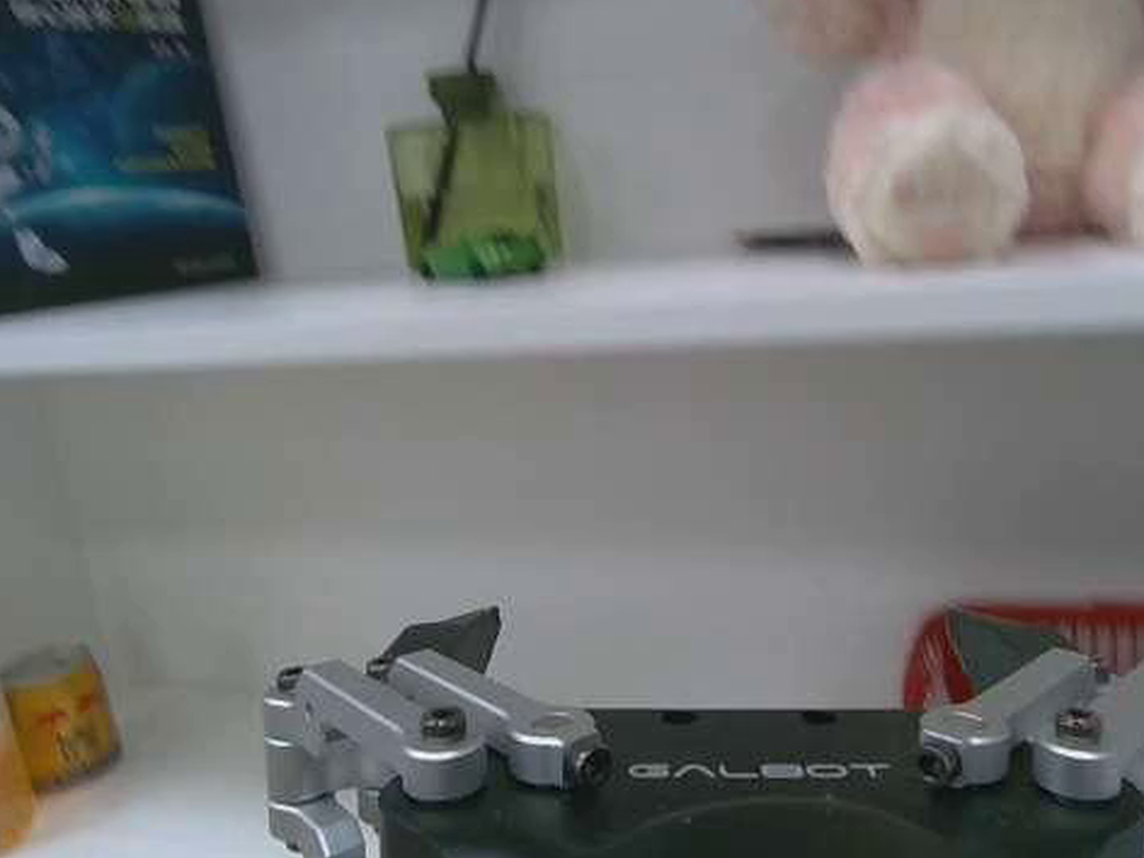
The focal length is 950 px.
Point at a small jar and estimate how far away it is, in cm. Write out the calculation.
Location: (59, 716)
Edges: (42, 650), (82, 779)
Size in pixels = sqrt((82 - 42)^2 + (779 - 650)^2) = 135 px
True size: about 9.8 cm
Depth = focal length * true size / size in pixels = 950 * 9.8 / 135 = 69.0 cm
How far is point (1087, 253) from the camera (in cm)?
35.7
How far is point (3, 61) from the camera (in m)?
0.54
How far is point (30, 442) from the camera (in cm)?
77.0
